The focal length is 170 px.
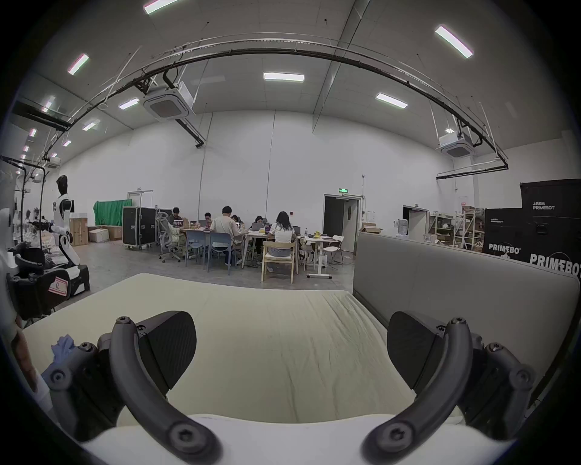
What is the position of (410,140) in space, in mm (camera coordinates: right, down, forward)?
(5840, -4500, 6248)

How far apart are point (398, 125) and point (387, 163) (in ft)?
6.193

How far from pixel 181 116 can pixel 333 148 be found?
208.55 inches

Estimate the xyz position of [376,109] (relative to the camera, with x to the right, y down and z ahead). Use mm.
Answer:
(3257, -4635, 4865)

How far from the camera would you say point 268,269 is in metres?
3.558

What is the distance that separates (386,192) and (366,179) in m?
1.070

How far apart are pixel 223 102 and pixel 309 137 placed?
11.907 ft

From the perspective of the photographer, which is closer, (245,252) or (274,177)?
(245,252)

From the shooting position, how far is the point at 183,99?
2.235 m

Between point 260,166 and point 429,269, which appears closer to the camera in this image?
point 429,269

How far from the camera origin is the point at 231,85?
4093 mm

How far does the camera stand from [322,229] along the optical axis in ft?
20.470

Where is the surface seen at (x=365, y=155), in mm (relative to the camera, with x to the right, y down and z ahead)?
(3083, -3169, 6175)

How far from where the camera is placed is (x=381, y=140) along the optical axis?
20.212 feet

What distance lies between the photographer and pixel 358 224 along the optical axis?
642.3 centimetres

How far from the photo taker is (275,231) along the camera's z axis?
2.994 meters

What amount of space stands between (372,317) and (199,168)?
6.914 meters

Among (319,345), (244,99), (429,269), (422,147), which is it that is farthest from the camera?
(422,147)

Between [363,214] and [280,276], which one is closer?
[280,276]

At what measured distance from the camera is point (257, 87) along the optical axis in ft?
14.111

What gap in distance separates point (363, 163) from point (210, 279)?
6637mm

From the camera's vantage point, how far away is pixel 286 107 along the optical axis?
558.4 centimetres

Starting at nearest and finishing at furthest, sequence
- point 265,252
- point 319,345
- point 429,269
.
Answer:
1. point 429,269
2. point 319,345
3. point 265,252
